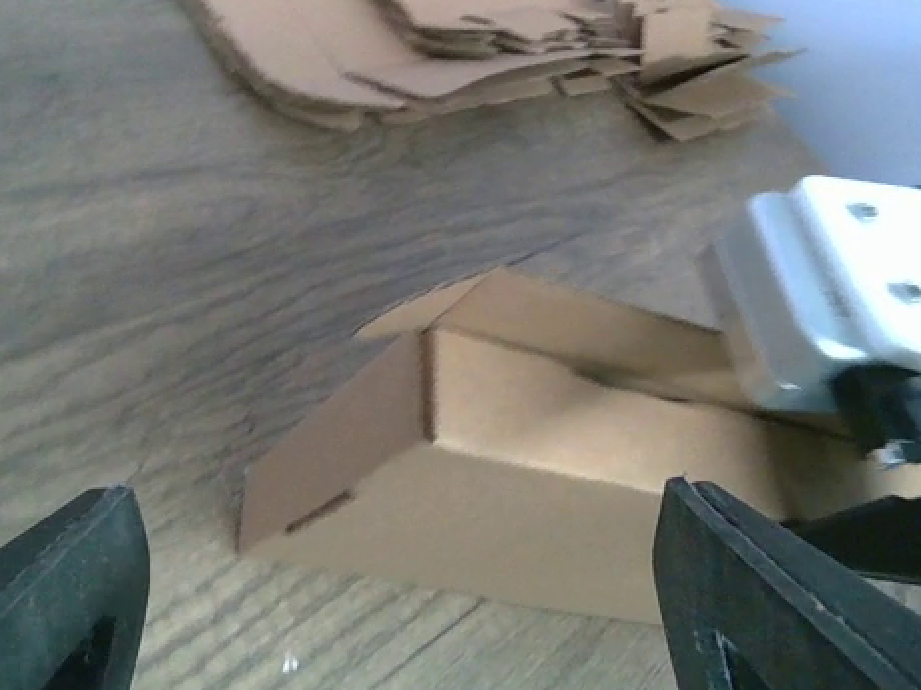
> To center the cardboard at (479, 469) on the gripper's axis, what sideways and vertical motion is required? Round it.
right: 2 cm, down: 6 cm
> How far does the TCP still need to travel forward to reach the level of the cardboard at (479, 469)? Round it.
roughly 8 cm
